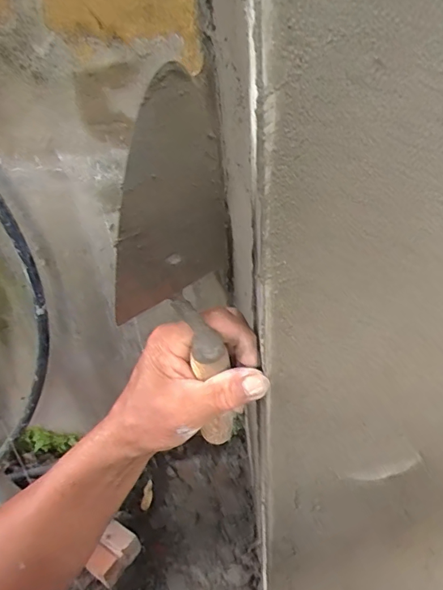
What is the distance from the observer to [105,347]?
3.144ft

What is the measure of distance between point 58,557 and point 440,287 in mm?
349

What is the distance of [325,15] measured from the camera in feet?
0.545

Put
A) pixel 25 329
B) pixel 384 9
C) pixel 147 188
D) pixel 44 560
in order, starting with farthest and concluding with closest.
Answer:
1. pixel 25 329
2. pixel 44 560
3. pixel 147 188
4. pixel 384 9

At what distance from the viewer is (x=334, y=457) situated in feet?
1.112

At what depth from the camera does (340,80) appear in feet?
0.590

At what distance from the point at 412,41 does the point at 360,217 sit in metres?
0.075

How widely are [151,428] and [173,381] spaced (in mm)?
36

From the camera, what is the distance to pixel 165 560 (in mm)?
957

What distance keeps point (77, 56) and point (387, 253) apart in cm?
58.2

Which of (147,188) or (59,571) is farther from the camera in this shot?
(59,571)

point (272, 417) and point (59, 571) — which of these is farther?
point (59, 571)

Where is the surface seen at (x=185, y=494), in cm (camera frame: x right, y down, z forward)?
(-9.3, 51.6, 115.1)

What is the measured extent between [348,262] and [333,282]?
14mm

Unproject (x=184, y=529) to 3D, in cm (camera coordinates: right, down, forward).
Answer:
(-8.5, 53.7, 101.8)

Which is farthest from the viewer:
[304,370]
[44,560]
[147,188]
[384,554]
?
[384,554]

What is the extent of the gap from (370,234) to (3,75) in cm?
65.7

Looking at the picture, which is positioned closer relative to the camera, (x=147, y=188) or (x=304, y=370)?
(x=147, y=188)

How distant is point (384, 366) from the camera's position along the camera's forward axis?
0.270 meters

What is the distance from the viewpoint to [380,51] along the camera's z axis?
0.172 metres

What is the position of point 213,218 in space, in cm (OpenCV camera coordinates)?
(-0.5, -4.6, 26.6)

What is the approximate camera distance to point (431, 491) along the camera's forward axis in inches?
13.98

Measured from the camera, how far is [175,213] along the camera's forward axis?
0.239 m
